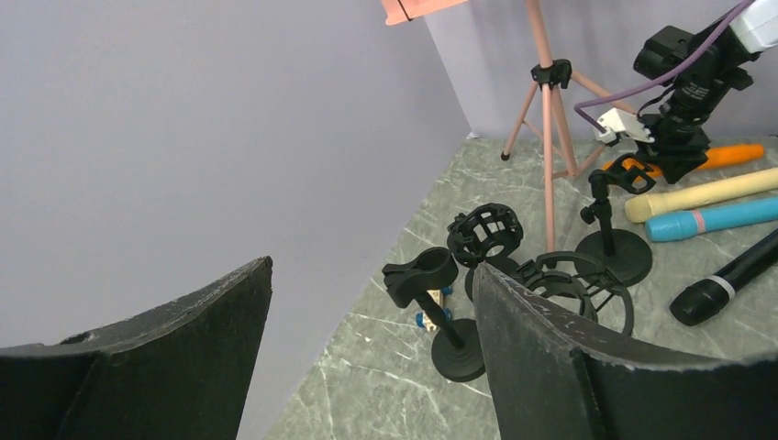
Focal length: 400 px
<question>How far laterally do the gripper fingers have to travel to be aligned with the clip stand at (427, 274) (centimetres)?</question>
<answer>right: 5.6 cm</answer>
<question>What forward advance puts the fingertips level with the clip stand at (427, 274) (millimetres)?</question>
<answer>193 mm</answer>
